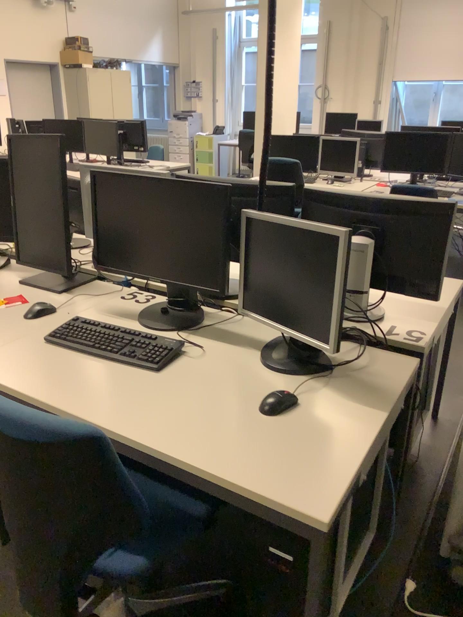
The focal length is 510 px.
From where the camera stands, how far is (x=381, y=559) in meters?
1.78

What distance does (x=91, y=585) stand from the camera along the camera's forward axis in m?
1.25

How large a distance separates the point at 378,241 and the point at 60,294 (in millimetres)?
1294

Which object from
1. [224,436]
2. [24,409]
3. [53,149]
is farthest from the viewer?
[53,149]

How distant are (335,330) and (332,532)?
1.72 feet

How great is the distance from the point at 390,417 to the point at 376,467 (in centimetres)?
33

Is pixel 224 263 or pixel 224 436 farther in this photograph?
pixel 224 263

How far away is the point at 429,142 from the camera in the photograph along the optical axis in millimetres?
4488

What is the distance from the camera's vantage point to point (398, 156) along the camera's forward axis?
4617 mm

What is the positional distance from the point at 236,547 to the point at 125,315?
0.93 meters

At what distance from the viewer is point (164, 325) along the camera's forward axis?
184 centimetres

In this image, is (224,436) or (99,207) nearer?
(224,436)

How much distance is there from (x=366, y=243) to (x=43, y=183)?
54.4 inches

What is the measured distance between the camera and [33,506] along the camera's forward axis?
109 centimetres

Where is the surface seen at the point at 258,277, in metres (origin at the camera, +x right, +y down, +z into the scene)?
(0.09, -0.08, 1.61)

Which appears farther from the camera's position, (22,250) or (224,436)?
(22,250)

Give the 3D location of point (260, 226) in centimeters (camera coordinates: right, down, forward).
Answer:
(9, -23, 154)

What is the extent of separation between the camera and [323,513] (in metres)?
1.02

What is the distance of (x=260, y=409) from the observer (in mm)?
1327

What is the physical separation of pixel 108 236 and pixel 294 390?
893 mm

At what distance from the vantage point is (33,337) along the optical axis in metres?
1.75

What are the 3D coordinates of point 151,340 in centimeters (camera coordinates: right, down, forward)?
(-26, 13, 170)

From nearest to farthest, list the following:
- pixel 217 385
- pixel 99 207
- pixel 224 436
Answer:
pixel 224 436, pixel 217 385, pixel 99 207
